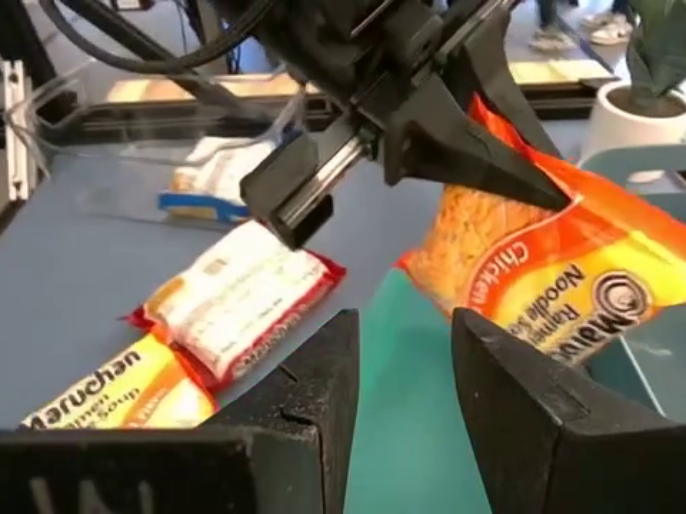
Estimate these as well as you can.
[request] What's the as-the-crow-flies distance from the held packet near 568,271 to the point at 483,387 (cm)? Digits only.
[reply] 13.0
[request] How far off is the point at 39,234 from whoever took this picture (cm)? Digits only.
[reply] 47.9
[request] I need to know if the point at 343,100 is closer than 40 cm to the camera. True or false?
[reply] true
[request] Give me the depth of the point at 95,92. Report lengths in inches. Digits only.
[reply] 24.0
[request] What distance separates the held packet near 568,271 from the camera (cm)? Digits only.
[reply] 19.1
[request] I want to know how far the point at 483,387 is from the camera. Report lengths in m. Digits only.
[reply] 0.083
